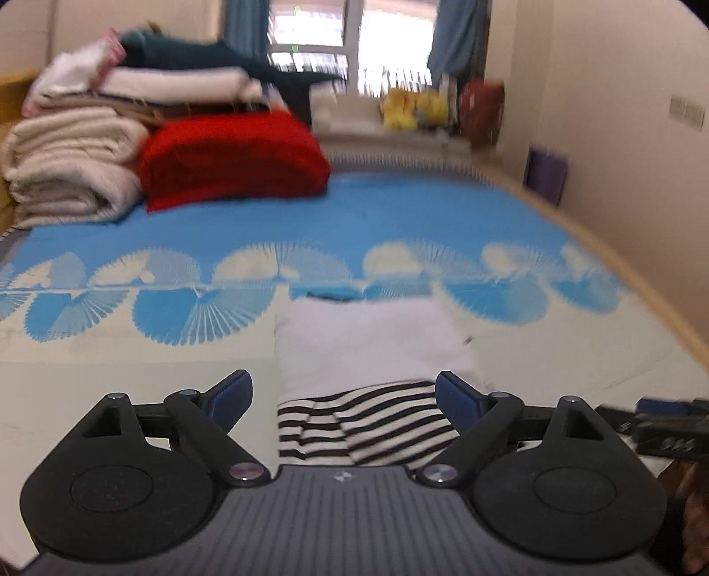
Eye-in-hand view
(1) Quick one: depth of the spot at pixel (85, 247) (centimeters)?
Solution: Seen from the camera, the spot at pixel (85, 247) lies at a depth of 66.2cm.
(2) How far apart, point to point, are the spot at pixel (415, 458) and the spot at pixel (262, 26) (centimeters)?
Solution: The segment joining the spot at pixel (415, 458) and the spot at pixel (262, 26) has a length of 212.0cm.
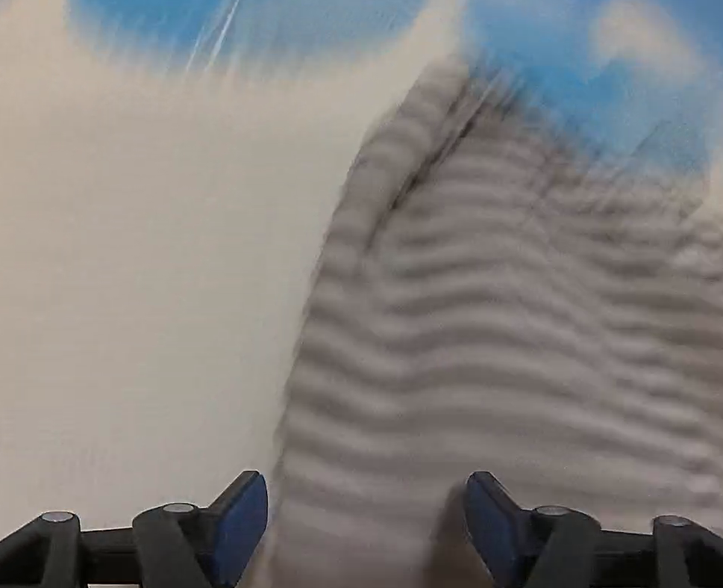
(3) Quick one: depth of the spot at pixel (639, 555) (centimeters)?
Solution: Seen from the camera, the spot at pixel (639, 555) lies at a depth of 8.0cm.
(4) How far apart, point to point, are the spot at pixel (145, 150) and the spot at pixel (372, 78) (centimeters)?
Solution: The segment joining the spot at pixel (145, 150) and the spot at pixel (372, 78) has a length of 15.4cm.
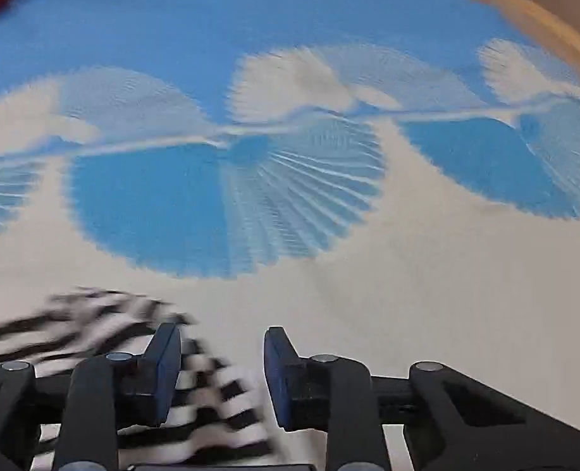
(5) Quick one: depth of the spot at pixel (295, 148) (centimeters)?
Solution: Seen from the camera, the spot at pixel (295, 148) lies at a depth of 38.5cm.
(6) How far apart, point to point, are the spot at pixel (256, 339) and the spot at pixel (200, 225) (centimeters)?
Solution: The segment joining the spot at pixel (256, 339) and the spot at pixel (200, 225) has a length of 9.7cm.
